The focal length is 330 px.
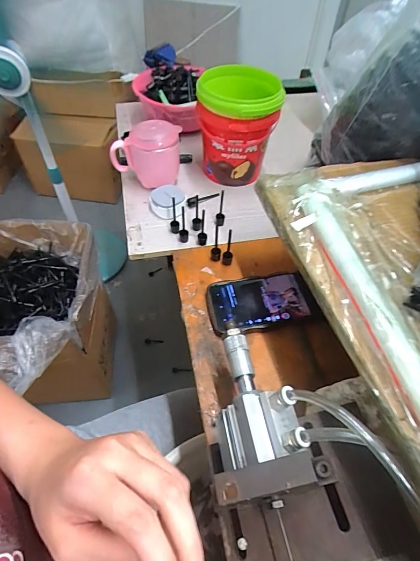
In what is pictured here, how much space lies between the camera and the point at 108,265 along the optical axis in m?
1.37

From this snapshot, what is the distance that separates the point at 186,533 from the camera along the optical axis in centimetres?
17.9

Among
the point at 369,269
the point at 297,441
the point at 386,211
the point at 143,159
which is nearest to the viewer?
the point at 297,441

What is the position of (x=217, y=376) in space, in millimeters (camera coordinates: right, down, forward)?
(8, 109, 382)

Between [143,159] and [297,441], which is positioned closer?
[297,441]

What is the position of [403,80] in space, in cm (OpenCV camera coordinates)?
(23.5, -24.3, 40.5)

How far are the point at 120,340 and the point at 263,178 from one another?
0.97 m

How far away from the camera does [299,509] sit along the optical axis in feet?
0.90

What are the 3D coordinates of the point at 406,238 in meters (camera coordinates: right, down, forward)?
(0.198, -0.042, 0.334)

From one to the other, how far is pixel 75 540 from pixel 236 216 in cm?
45.9

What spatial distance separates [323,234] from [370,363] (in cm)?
13.0

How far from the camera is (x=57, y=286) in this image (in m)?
0.91

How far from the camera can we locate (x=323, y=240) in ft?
1.05

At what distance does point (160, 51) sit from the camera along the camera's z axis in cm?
75.2

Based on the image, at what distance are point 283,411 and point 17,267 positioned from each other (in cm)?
86.7

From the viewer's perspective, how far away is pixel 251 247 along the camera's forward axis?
509mm

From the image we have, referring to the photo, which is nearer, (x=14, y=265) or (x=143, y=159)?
(x=143, y=159)

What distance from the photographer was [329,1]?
1420mm

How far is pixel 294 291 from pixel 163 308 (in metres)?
0.88

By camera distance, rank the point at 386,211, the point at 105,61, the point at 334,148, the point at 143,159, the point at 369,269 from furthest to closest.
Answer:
the point at 105,61 > the point at 143,159 > the point at 334,148 > the point at 386,211 > the point at 369,269

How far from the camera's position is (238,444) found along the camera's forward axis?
0.906ft

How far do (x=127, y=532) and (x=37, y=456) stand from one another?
0.342 feet
